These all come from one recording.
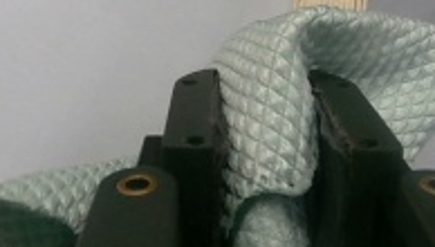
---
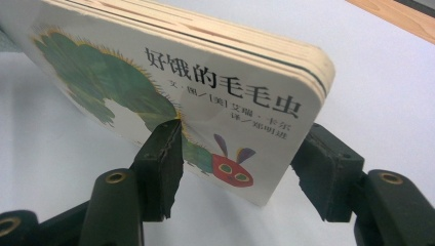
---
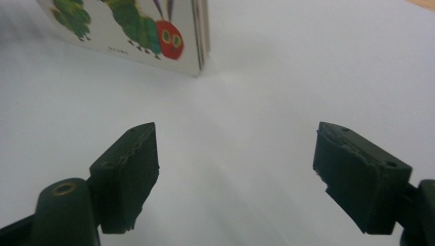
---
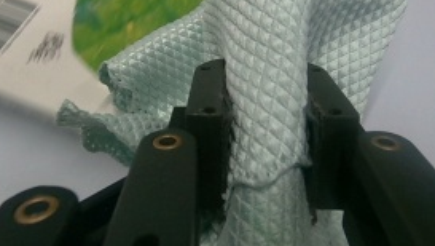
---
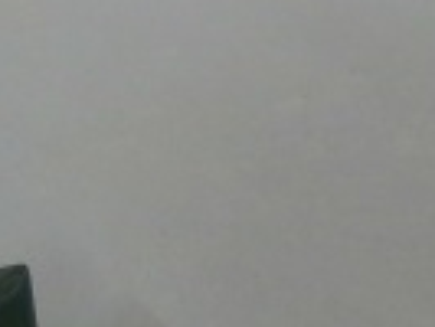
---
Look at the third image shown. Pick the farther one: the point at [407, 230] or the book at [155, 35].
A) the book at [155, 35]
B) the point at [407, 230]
A
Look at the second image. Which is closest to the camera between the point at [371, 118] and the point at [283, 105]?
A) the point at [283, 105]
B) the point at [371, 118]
A
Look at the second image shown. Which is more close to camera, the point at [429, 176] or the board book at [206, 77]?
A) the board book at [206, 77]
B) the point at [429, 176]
A
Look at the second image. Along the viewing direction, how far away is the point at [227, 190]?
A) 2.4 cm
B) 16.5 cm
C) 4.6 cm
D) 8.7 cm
B
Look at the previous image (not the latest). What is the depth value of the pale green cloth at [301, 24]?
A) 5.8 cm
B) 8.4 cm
B
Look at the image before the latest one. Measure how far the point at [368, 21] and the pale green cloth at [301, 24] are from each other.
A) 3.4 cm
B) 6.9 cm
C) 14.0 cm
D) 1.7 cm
A
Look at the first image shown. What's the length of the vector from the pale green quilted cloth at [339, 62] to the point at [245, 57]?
2.3 cm
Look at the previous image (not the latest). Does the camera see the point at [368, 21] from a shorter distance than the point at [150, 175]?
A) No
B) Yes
A
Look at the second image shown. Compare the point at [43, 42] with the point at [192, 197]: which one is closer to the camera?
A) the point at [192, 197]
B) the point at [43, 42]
B
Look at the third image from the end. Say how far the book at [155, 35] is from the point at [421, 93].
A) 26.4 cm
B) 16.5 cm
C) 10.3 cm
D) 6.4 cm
A
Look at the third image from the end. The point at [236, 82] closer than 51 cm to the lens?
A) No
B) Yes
B
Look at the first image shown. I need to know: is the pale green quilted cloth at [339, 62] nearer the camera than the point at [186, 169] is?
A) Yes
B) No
B
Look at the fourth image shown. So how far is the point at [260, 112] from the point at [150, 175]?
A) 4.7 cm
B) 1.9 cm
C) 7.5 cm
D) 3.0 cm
D
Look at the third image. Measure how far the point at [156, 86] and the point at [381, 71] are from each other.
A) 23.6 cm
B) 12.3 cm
A
